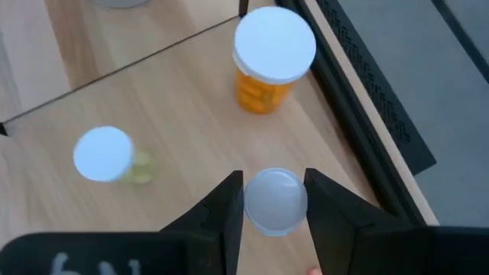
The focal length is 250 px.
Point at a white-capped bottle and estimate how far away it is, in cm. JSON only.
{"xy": [276, 200], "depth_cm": 9.9}
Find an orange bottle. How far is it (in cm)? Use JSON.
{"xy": [272, 62], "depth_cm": 13.2}
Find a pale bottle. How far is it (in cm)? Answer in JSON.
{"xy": [107, 155], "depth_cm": 11.7}
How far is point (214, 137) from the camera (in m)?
0.187
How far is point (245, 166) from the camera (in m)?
0.184
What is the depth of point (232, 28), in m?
0.212
